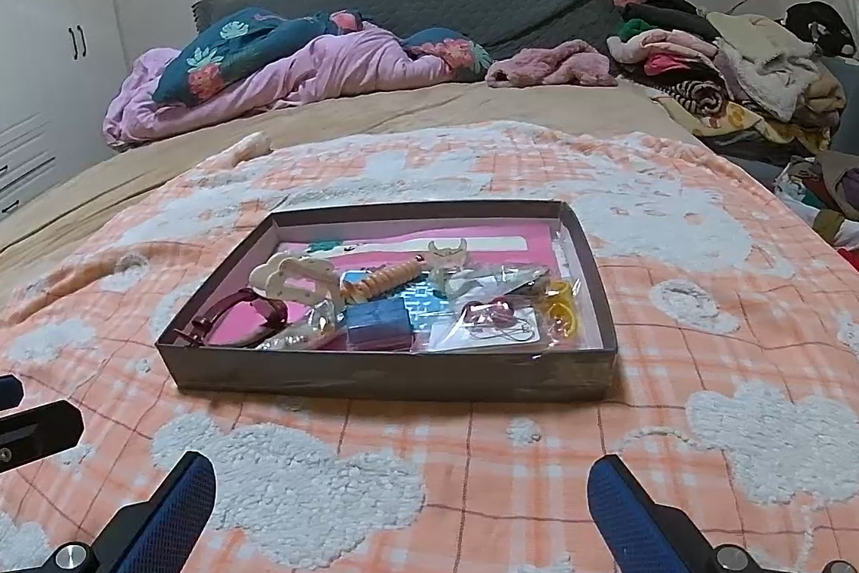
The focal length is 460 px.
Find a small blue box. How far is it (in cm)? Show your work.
Location: (377, 323)
Endpoints: (346, 329), (410, 322)
Size in the image = √((410 − 346)² + (329 − 322)²) = 64 px
Actual size ≈ 4.3 cm
Distance = focal length × actual size / size in the image = 460 × 4.3 / 64 = 30.9 cm
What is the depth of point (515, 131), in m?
0.764
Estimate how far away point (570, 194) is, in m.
0.524
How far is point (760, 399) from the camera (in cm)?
23.1
